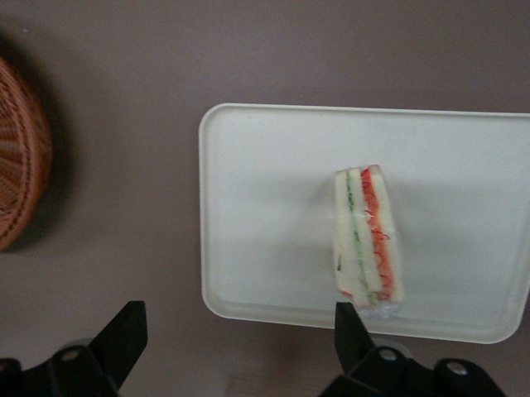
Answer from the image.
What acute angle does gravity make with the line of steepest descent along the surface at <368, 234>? 61°
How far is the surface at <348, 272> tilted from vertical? 49°
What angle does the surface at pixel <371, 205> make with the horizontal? 46°
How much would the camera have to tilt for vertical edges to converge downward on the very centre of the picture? 16°
